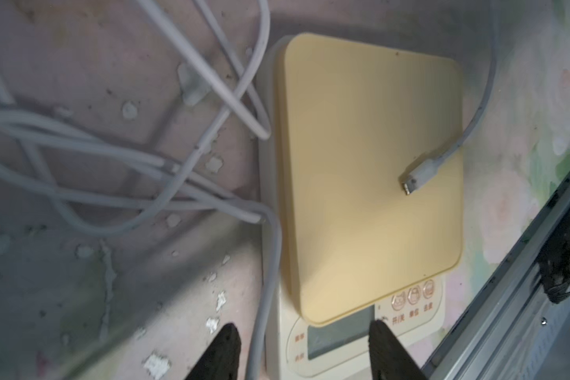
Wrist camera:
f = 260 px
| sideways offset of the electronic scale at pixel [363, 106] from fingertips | right 29 mm |
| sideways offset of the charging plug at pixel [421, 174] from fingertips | right 66 mm |
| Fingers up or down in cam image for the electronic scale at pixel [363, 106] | up |
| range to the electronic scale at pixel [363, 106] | 130 mm |
